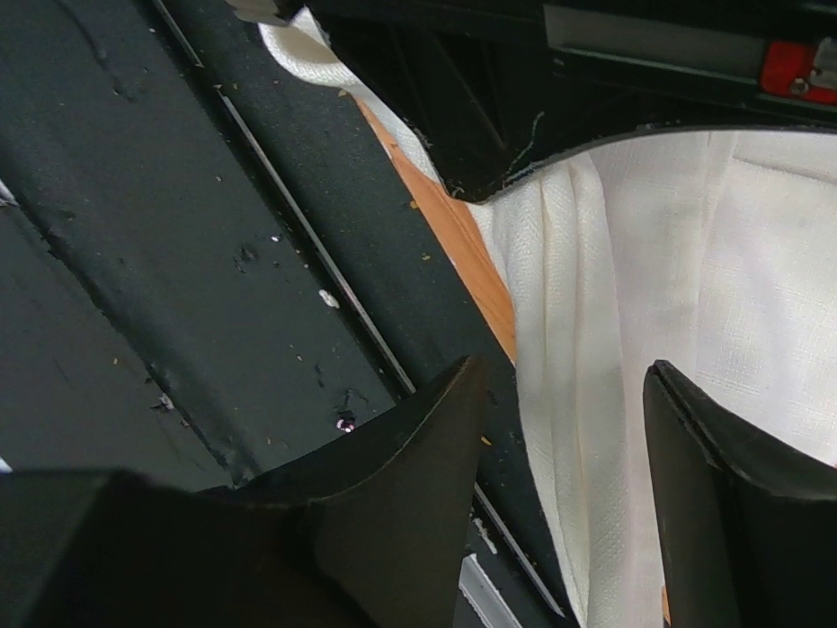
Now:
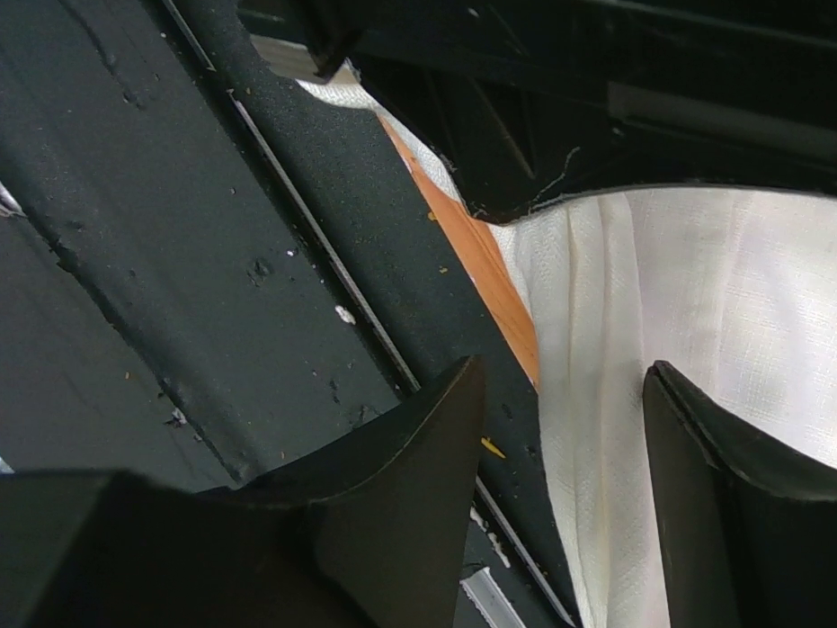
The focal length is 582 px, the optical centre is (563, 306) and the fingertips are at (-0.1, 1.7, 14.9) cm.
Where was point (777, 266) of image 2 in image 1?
[751, 242]
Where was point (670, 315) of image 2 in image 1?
[646, 289]
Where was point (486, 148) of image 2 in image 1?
[459, 122]
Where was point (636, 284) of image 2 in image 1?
[609, 257]
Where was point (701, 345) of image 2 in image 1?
[679, 318]
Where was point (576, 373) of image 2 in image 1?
[554, 352]
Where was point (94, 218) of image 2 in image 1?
[84, 207]
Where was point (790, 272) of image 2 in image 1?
[765, 247]
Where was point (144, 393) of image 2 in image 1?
[131, 378]
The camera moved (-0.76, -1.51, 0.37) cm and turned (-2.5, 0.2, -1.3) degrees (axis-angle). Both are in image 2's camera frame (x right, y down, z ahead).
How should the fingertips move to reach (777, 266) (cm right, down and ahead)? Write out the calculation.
Same point in image 1: (751, 242)
Lens distortion: small
Without the rotation = (751, 242) rotated by (2.5, -0.2, 1.3) degrees = (752, 221)
Disparity in y = 221 − 266 = -45 px
Pixels from centre = 221 − 306 = -85 px
Depth = (focal length × move down − pixels from centre × move ahead) ÷ disparity = (582 × (-1.51) − (-85) × 0.37) ÷ (-45) = (-878.82 − (-31.45)) ÷ (-45) = -847.37 ÷ (-45) = 18.8 cm
Right of the camera = (x − centre x) × depth ÷ focal length = (777 − 563) × 18.8 ÷ 582 = 6.9 cm
Down from the camera = (y − centre y) × depth ÷ focal length = (266 − 306) × 18.8 ÷ 582 = -1.3 cm
Offset = (right, down, depth) − fingertips = (6.9, -1.3, 18.8) − (-0.1, 1.7, 14.9) = (7.0, -3.0, 3.9) cm
Between the fingers? no
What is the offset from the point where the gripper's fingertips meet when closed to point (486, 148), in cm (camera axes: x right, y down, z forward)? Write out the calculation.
Same point in image 1: (459, 122)
Lens distortion: small
Without the rotation = (459, 122) rotated by (2.5, -0.2, 1.3) degrees = (460, 91)
Disparity in y = 91 − 148 = -57 px
Pixels from centre = 91 − 306 = -215 px
Depth = (focal length × move down − pixels from centre × move ahead) ÷ disparity = (582 × (-1.51) − (-215) × 0.37) ÷ (-57) = (-878.82 − (-79.55)) ÷ (-57) = -799.27 ÷ (-57) = 14.0 cm
Right of the camera = (x − centre x) × depth ÷ focal length = (486 − 563) × 14.0 ÷ 582 = -1.9 cm
Down from the camera = (y − centre y) × depth ÷ focal length = (148 − 306) × 14.0 ÷ 582 = -3.8 cm
Offset = (right, down, depth) − fingertips = (-1.9, -3.8, 14.0) − (-0.1, 1.7, 14.9) = (-1.8, -5.5, -0.9) cm
Between the fingers? no
